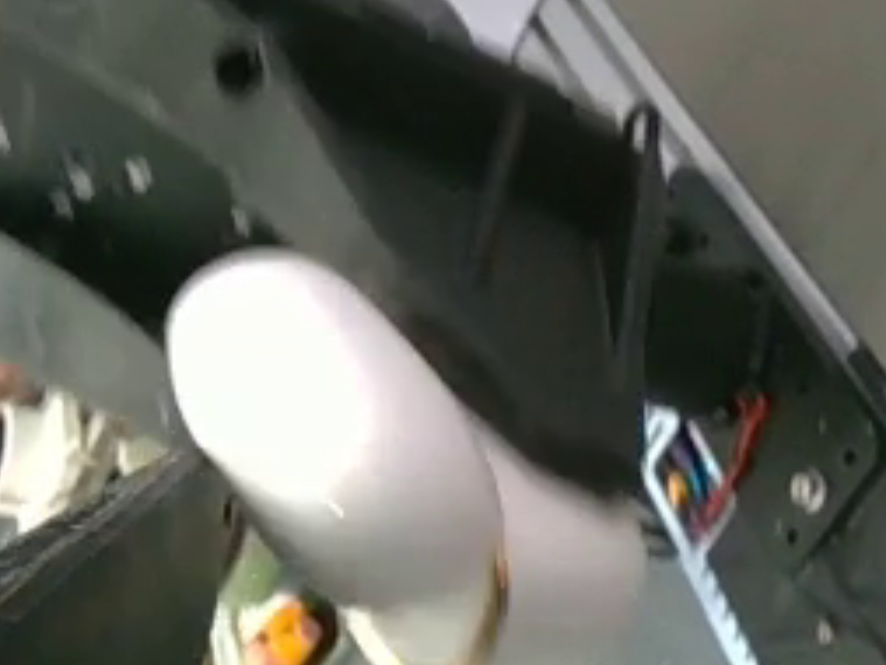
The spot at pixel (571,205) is 10 inches above the table.
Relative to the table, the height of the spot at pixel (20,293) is 13 inches.
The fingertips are 11 inches off the table.
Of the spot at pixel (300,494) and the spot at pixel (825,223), the spot at pixel (825,223) is lower.
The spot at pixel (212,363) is 12 inches above the table.
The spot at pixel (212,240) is 12 inches above the table.
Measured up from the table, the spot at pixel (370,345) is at 12 inches.
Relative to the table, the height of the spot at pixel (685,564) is 0 inches.
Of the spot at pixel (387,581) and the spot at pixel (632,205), the spot at pixel (387,581) is higher.
